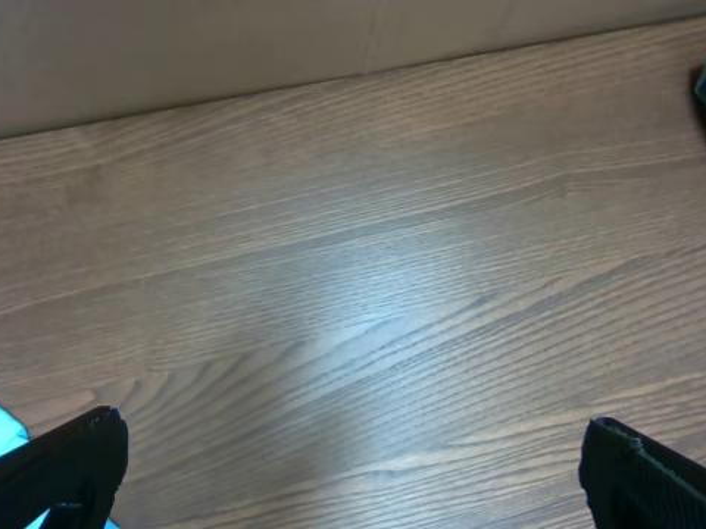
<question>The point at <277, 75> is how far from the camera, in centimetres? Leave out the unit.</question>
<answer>47.1</answer>
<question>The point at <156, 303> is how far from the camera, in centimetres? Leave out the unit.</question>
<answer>43.6</answer>
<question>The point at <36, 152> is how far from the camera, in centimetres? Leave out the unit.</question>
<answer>46.1</answer>
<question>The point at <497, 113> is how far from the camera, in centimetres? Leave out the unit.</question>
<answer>50.5</answer>
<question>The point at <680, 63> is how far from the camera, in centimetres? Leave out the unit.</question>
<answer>53.5</answer>
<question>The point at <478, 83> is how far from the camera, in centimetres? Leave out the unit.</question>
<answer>51.2</answer>
